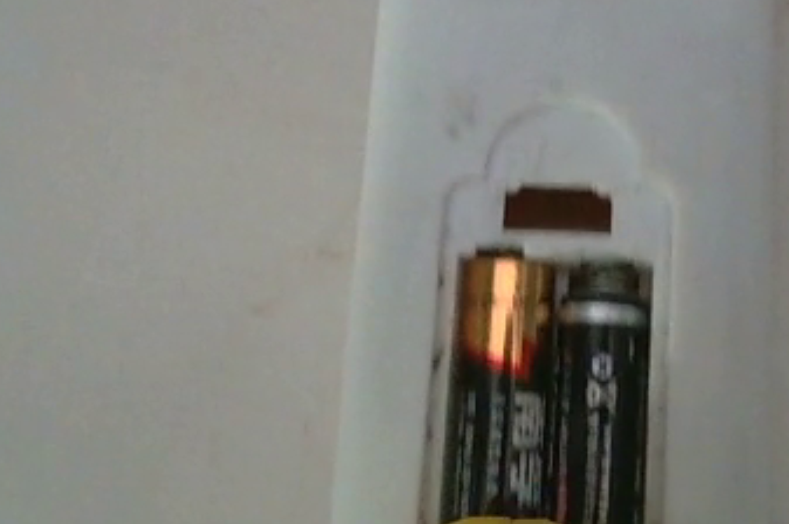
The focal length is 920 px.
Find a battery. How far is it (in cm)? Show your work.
Position in the image: (502, 307)
Opposite edges: (449, 385), (550, 388)
Apparent span = √((550 − 449)² + (388 − 385)²) = 101 px
True span ≈ 1.1 cm
Depth = focal length × true span ÷ apparent span = 920 × 1.1 ÷ 101 = 10.0 cm
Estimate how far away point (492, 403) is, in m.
0.10
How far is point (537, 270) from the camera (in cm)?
10.1
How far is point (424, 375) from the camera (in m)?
0.10
